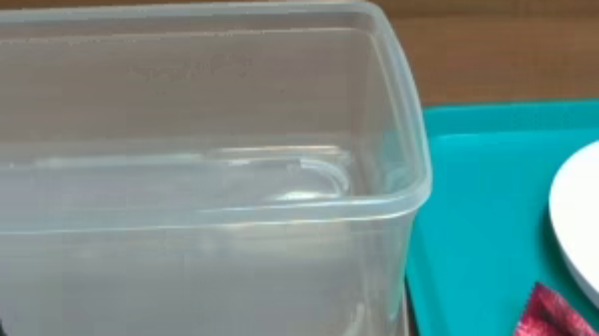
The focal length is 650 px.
### depth of point (355, 207)
In mm, please.
225

### Am I right that point (125, 325) is closer to the camera than point (263, 141), or not?
yes

### How far into the scene is point (411, 33), counting from the camera in mm?
568

### Order point (305, 123) and point (279, 297) by distance to the camera: which is closest?
point (279, 297)

